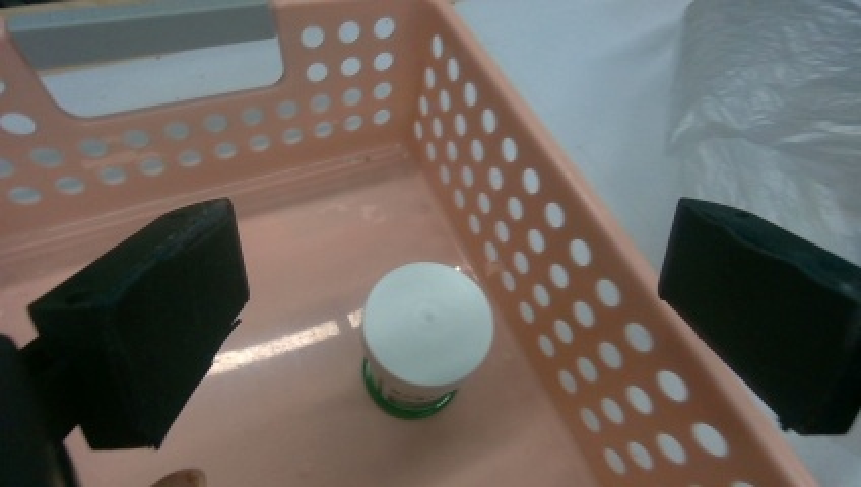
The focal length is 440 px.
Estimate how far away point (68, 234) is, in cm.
18.7
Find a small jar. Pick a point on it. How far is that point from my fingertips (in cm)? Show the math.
Where the fingertips would meet: pixel (450, 224), depth: about 10.8 cm
Small jar: pixel (427, 329), depth: about 13.2 cm
Ahead = object depth - fingertip depth = 13.2 - 10.8 = 2.4 cm
Right of the fingertips: about -0.6 cm
Down from the fingertips: about 3.0 cm
Distance = sqrt(ahead^2 + right^2 + down^2) = sqrt(2.4^2 + (-0.6)^2 + 3.0^2) = 3.9 cm
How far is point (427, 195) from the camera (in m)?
0.23
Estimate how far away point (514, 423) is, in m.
0.17
